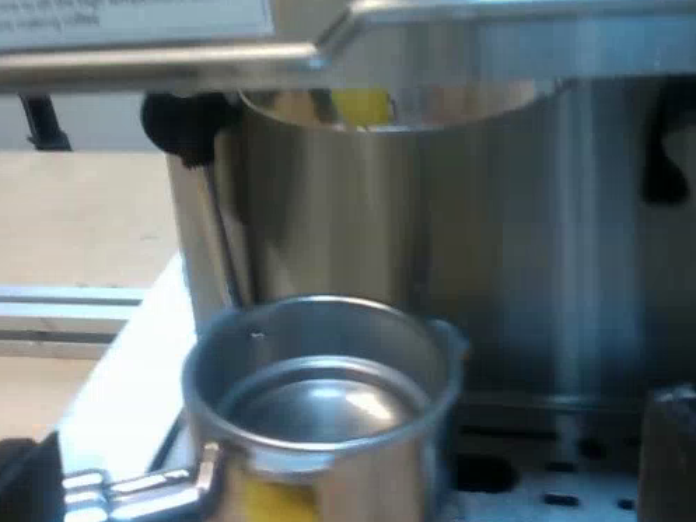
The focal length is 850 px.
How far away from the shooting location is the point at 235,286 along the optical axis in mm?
330

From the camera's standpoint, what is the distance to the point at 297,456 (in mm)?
162

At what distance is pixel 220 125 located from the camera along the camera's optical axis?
29.8cm

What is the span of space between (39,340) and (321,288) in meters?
0.23

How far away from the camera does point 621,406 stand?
0.33 m

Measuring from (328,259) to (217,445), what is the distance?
16.0 cm

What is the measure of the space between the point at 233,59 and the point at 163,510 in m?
0.10

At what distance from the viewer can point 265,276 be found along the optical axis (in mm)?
333

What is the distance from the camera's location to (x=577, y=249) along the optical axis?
0.30 meters

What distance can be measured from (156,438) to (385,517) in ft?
0.65

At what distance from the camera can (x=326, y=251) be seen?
1.057 ft

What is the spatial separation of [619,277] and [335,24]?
0.18m

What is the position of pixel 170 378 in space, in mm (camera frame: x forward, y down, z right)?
(381, 53, -80)

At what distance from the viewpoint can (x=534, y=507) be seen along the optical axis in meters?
0.29

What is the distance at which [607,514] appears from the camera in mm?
286

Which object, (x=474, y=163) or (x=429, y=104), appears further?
(x=474, y=163)

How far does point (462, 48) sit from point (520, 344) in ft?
0.62

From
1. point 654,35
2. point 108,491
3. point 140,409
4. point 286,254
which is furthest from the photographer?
point 140,409

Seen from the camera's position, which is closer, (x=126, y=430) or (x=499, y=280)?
(x=499, y=280)

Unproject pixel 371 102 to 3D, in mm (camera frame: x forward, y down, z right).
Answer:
(186, -34, 5)

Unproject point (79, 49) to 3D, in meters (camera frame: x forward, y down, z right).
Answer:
(0.173, -0.042, -0.054)

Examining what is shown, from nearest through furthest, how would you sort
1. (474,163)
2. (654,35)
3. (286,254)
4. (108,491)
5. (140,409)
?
(654,35), (108,491), (474,163), (286,254), (140,409)

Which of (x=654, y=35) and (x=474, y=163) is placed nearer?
(x=654, y=35)
